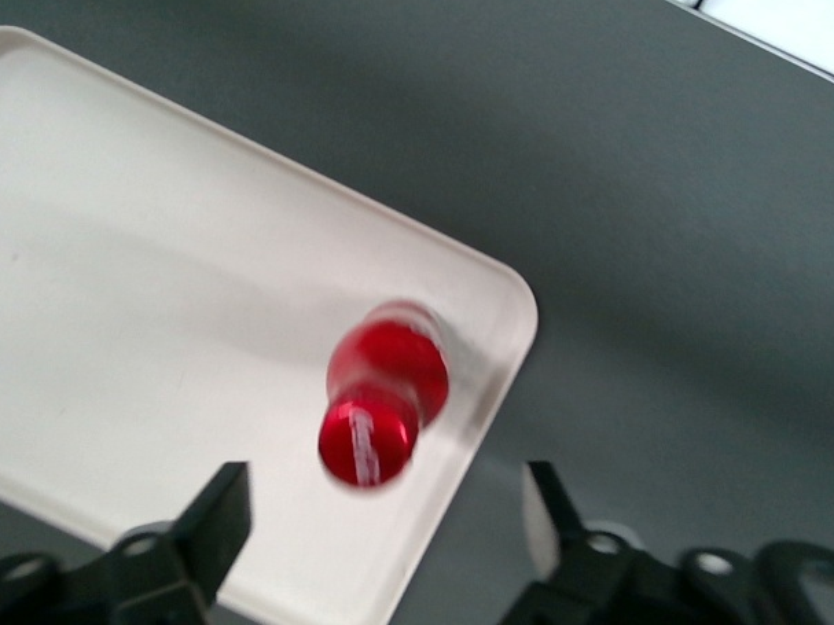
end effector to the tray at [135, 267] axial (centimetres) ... 17.9
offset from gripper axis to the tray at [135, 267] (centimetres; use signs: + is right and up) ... -16.5, 4.9
